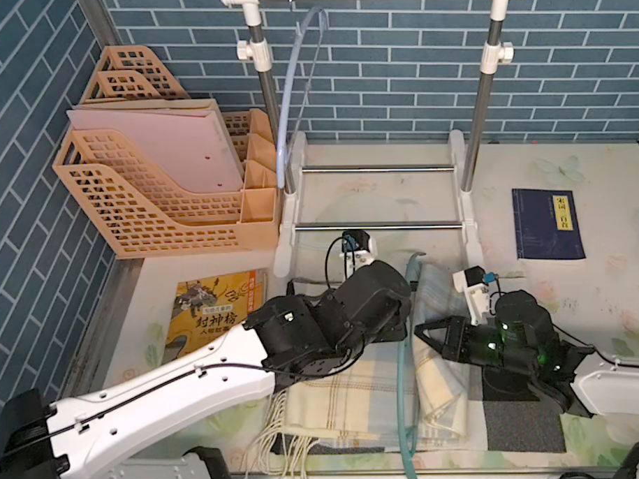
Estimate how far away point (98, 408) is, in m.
0.43
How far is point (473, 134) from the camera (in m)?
0.95
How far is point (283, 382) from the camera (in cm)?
50.5
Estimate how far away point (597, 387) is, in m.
0.61
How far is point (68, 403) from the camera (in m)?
0.43
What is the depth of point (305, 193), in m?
1.14
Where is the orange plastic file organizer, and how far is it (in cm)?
(135, 211), 91.5 cm
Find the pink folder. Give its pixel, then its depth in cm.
(188, 150), 91.7 cm
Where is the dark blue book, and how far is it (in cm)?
(547, 223), 108.7 cm
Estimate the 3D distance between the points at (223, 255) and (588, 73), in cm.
86.1
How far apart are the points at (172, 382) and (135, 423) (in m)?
0.04
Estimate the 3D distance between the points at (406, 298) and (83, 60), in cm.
80.9
